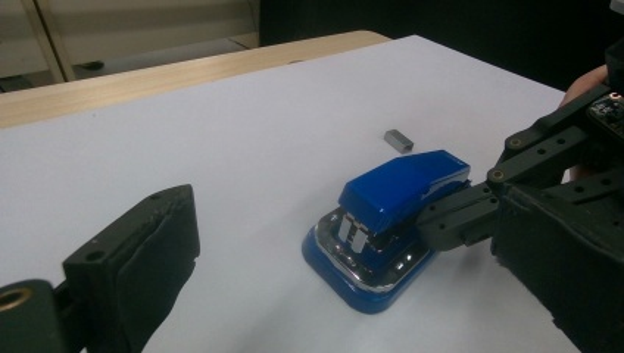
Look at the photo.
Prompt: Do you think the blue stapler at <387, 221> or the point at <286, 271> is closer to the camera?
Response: blue stapler at <387, 221>

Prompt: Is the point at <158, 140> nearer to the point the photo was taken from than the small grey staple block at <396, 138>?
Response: yes

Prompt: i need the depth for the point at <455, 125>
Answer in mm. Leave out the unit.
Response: 322

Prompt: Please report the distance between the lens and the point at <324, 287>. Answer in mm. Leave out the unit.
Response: 165

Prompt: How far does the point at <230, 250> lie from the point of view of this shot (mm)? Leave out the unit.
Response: 174

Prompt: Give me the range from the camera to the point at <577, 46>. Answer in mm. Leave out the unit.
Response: 648

